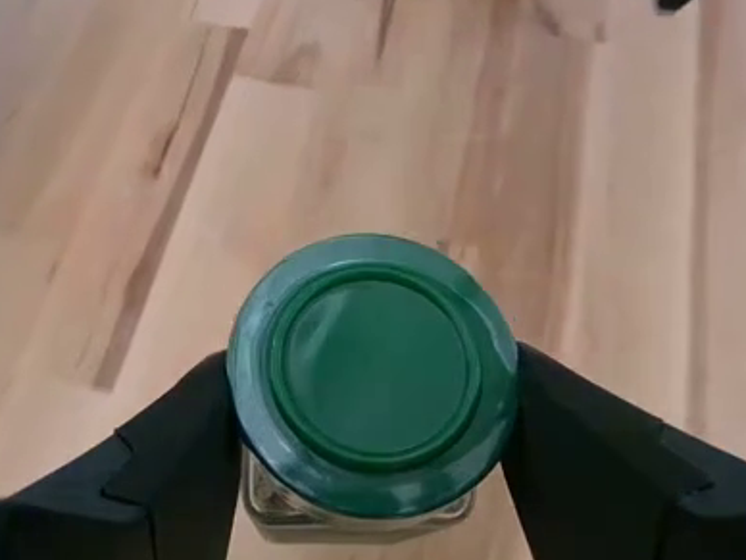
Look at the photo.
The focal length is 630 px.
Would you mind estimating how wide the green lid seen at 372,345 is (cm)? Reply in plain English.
To fit around the green lid seen at 372,345, the fingers should spread 4.1 cm.
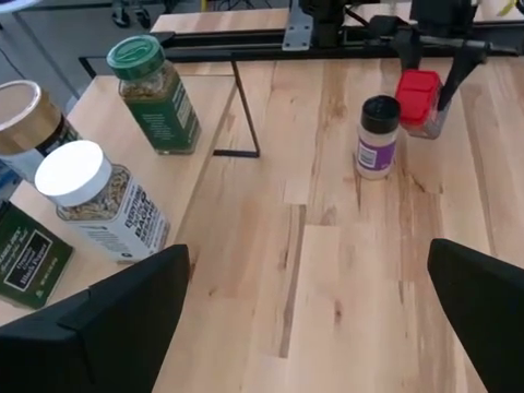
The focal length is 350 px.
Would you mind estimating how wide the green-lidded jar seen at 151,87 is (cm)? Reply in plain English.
To fit around the green-lidded jar seen at 151,87, the fingers should spread 5.2 cm.
